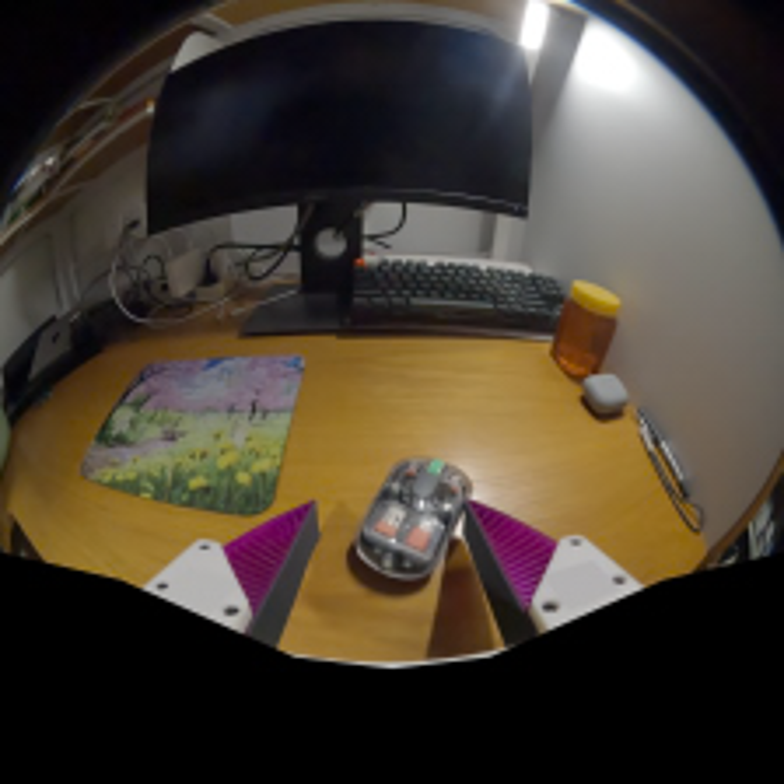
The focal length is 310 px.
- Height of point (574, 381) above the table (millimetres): 0
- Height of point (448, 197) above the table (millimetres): 189
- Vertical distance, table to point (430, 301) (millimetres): 50
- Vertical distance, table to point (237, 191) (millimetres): 209
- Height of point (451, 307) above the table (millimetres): 44
